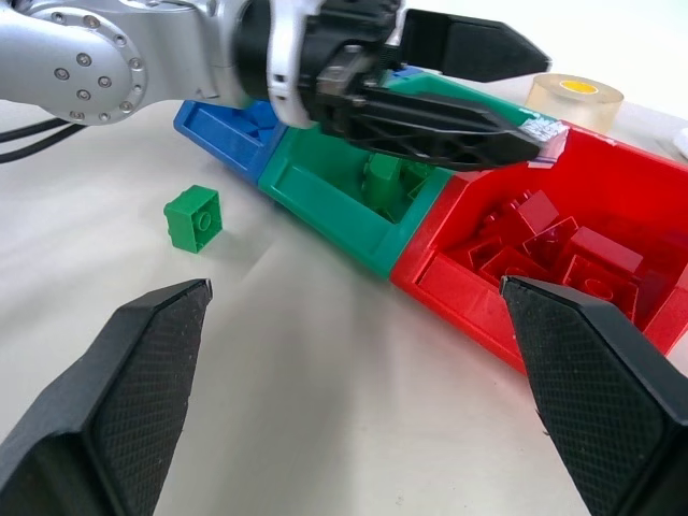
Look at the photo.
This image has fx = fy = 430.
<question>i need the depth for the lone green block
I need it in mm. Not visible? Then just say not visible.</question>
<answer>259 mm</answer>
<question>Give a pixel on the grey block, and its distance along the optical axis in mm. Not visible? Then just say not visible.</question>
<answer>not visible</answer>
